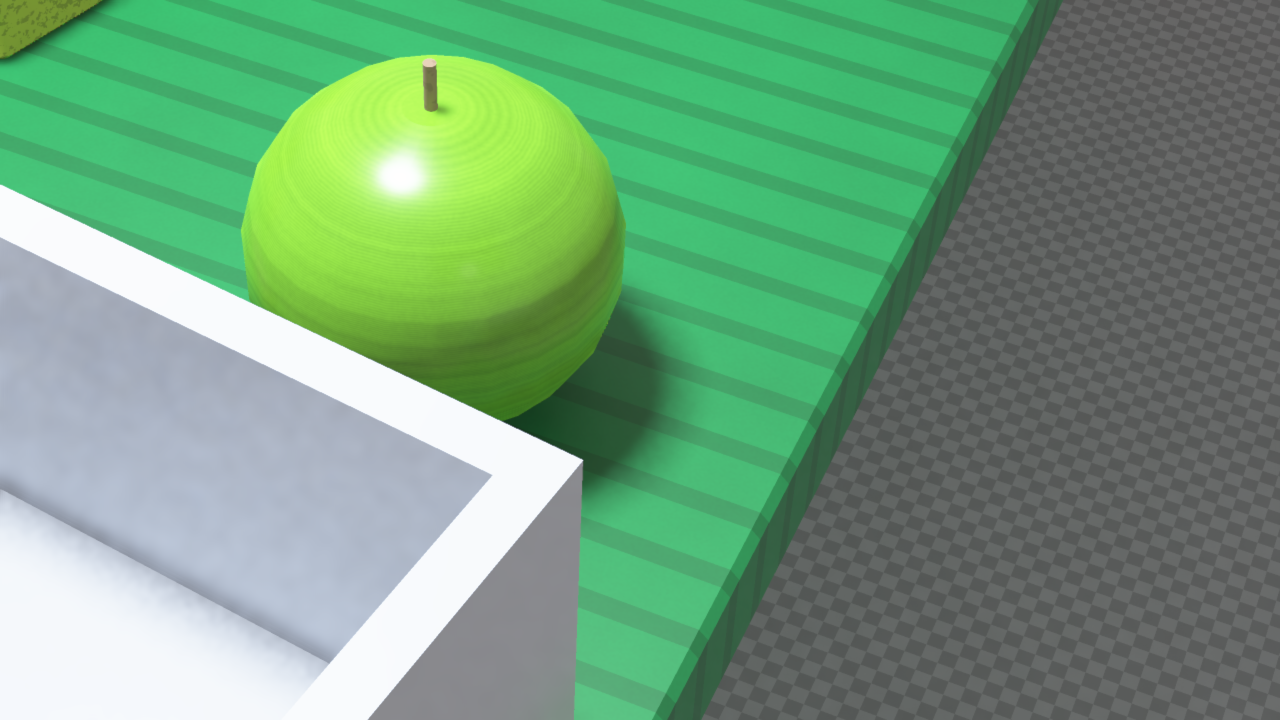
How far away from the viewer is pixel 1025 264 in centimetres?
161.2

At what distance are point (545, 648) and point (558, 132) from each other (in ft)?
0.340

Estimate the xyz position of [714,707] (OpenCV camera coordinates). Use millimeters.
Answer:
(44, 207, 1329)

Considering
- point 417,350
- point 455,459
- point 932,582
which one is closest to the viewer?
point 455,459

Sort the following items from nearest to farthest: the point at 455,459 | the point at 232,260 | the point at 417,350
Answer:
1. the point at 455,459
2. the point at 417,350
3. the point at 232,260

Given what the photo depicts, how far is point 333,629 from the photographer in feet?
1.270

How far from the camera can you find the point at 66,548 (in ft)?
1.349

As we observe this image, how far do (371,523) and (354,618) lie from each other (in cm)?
2.9

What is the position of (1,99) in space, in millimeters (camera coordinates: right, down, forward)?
(-144, -59, 505)

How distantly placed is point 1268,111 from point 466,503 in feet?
4.968

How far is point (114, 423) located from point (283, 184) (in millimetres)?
54

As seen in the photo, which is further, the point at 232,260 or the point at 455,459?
the point at 232,260

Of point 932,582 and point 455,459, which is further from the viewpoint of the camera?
point 932,582

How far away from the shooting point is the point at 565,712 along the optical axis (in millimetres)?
377

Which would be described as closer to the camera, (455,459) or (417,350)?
(455,459)

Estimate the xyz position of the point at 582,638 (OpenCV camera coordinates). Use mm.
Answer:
(-10, 51, 405)

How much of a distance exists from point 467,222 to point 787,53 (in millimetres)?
158

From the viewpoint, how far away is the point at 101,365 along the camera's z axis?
0.373 metres

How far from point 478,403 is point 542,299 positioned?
0.95 inches

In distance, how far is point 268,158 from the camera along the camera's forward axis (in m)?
0.413

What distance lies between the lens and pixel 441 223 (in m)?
0.392

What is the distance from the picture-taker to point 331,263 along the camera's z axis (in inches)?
15.57

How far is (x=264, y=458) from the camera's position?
14.32 inches
